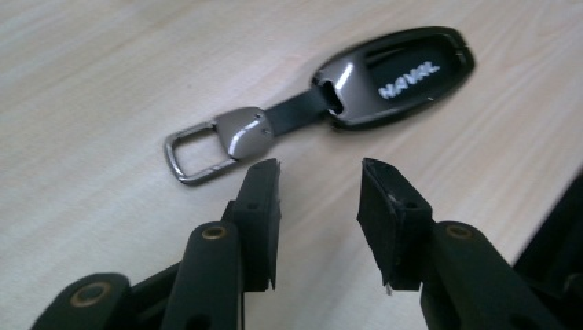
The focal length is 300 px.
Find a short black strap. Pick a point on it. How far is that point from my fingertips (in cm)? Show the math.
Where the fingertips would meet: pixel (318, 182), depth ≈ 11.2 cm
Short black strap: pixel (300, 110), depth ≈ 12.5 cm
Ahead = object depth − fingertip depth = 12.5 − 11.2 = 1.3 cm
Right of the fingertips ≈ -0.6 cm
Down from the fingertips ≈ -2.9 cm
Straight-line distance = √(ahead² + right² + down²) = √(1.3² + (-0.6)² + (-2.9)²) = 3.2 cm
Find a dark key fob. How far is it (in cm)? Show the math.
Pixel: (387, 77)
Edges: (381, 37), (409, 114)
Apparent size = √((409 − 381)² + (114 − 37)²) = 82 px
Actual size ≈ 3.8 cm
Depth = focal length × actual size ÷ apparent size = 300 × 3.8 ÷ 82 = 13.9 cm
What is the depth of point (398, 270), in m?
0.076
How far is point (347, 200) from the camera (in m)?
0.133
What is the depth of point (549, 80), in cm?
17.9
